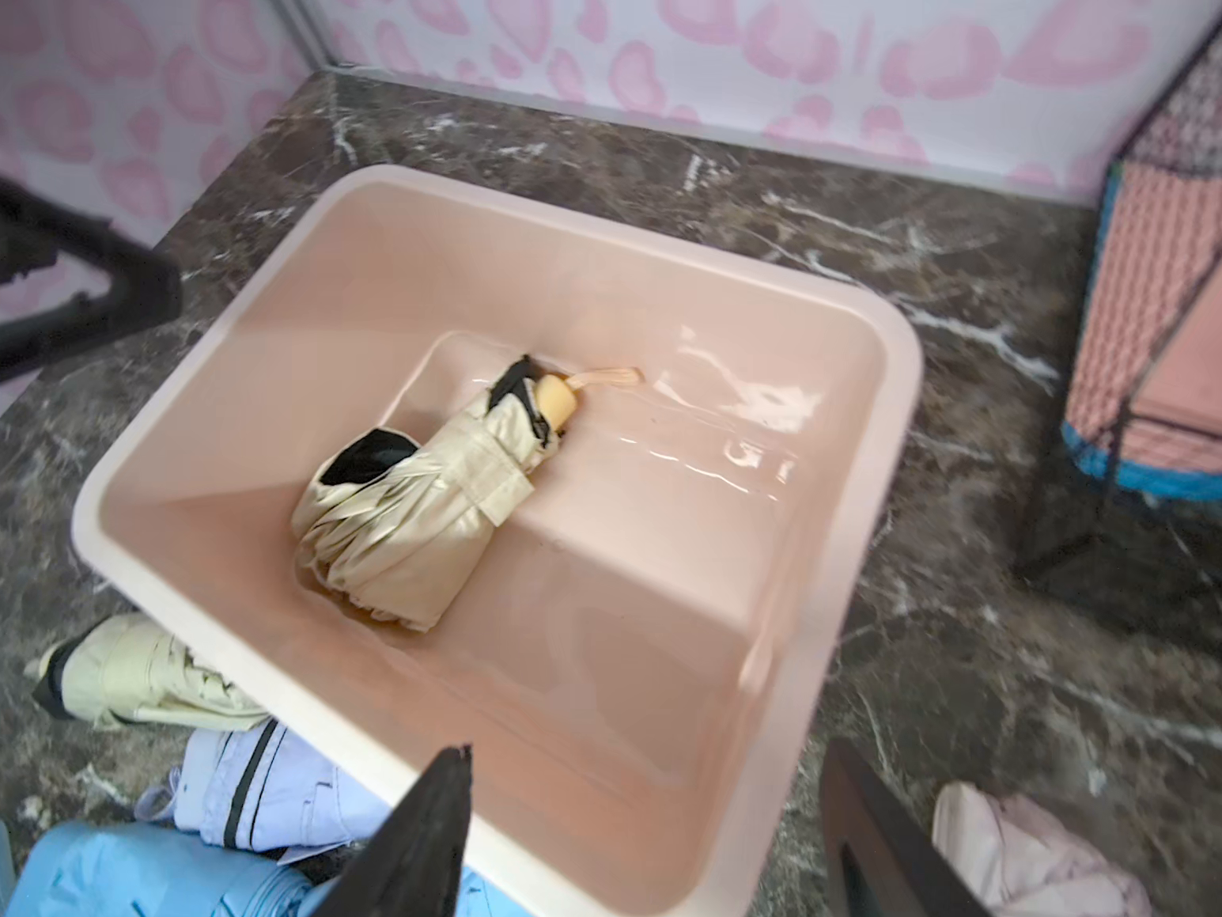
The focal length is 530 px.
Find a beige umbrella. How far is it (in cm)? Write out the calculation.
Position in the image: (402, 509)
Opposite edges: (338, 592), (532, 362)
Apparent span = sqrt((532 - 338)^2 + (592 - 362)^2) = 301 px
Actual span ≈ 15.6 cm
Depth = focal length * actual span / apparent span = 530 * 15.6 / 301 = 27.5 cm
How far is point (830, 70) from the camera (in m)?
0.411
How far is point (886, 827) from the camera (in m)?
0.073
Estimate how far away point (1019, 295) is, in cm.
35.1
